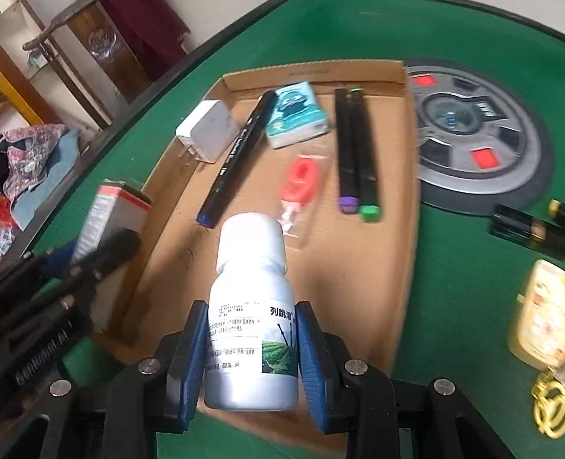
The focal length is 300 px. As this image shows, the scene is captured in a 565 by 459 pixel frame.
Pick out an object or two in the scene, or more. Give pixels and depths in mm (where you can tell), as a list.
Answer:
- teal tissue pack [297,114]: 247 mm
- white charger [204,132]: 252 mm
- black marker [239,158]: 240 mm
- green label [279,358]: 96 mm
- round grey dial plate [478,139]: 217 mm
- clear packet [302,188]

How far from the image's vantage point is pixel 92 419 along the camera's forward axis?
56 mm

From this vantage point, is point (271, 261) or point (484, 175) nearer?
point (271, 261)

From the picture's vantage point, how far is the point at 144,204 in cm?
17.3

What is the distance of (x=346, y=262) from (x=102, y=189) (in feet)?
0.53

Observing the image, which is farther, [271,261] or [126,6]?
[126,6]

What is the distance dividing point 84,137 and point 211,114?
1.54 m

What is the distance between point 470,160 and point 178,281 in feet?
0.83

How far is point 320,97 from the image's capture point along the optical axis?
0.28 m

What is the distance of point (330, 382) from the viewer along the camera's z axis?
0.07 meters

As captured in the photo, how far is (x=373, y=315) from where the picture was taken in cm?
16.8

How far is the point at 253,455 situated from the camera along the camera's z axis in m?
0.14

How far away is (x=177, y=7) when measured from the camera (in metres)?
1.42

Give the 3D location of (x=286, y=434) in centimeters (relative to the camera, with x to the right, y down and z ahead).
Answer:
(0.5, 9.5, 11.6)

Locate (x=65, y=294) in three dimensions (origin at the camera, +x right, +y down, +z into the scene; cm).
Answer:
(-10.3, 3.2, 11.3)

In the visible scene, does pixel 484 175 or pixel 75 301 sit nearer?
pixel 75 301

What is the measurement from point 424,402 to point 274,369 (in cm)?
5.1

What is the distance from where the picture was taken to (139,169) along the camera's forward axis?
31.3cm
